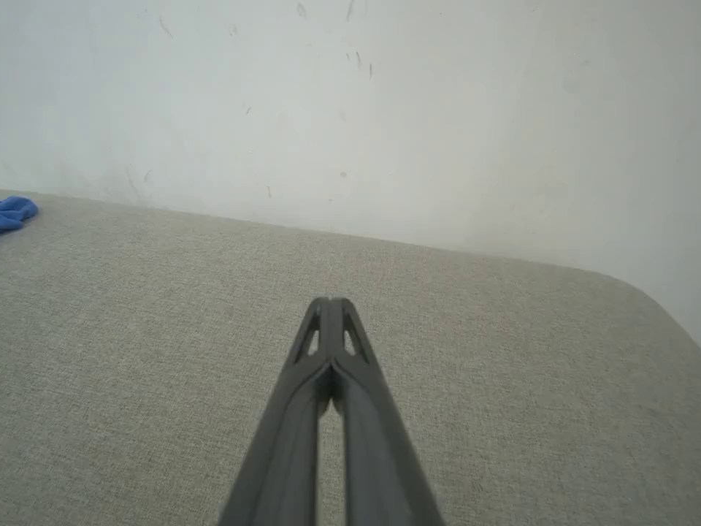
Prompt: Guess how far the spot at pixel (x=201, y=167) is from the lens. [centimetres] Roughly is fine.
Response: Approximately 60 cm.

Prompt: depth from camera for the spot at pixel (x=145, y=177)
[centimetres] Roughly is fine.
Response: Approximately 63 cm.

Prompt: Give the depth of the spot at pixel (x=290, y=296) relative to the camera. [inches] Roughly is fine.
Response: Approximately 14 in.

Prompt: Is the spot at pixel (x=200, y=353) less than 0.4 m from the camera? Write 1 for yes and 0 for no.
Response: 1

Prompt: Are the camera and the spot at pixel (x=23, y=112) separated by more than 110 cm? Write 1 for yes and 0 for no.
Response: 0

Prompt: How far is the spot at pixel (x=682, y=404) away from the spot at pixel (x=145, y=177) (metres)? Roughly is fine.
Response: Approximately 0.77 m.

